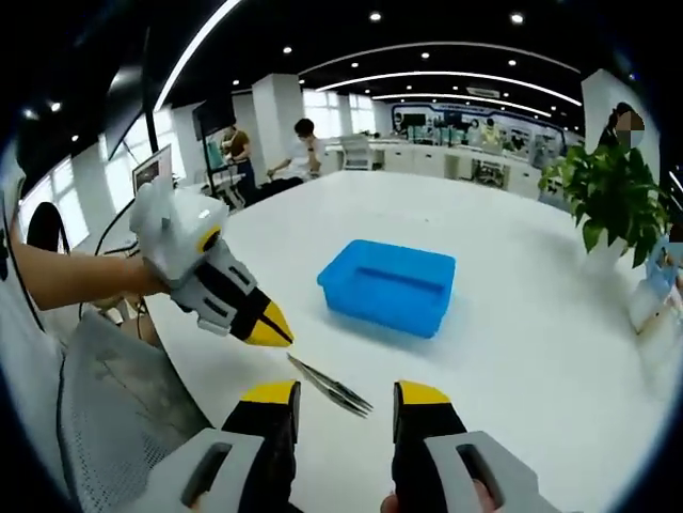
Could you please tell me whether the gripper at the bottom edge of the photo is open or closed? The gripper is open, with a clear gap between its two yellow-tipped jaws.
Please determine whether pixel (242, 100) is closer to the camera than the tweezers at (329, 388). no
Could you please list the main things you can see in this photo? I can see a white table, a blue tray, metal tweezers, yellow-tipped grippers, a leafy green plant, chairs, monitors and several people in an office.
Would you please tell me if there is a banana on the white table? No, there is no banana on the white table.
